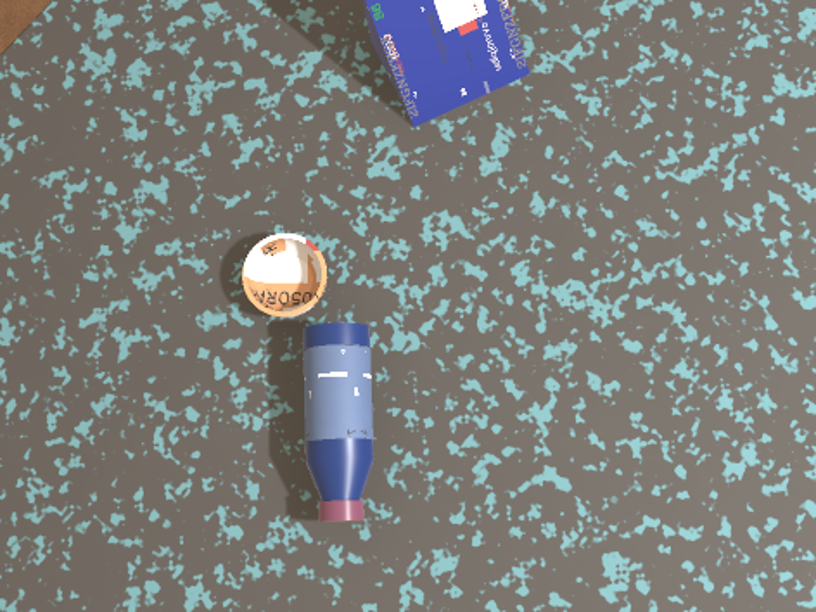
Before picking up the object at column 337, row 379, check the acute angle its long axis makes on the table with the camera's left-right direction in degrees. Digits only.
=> 88
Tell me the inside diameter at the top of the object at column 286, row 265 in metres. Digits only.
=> 0.05
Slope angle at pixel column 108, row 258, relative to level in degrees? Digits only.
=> 0
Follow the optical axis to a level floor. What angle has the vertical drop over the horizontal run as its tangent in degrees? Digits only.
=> 79
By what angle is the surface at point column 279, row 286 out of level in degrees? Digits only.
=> 0
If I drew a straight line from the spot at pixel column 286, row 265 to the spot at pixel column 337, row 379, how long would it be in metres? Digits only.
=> 0.11
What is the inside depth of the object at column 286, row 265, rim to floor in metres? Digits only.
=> 0.02
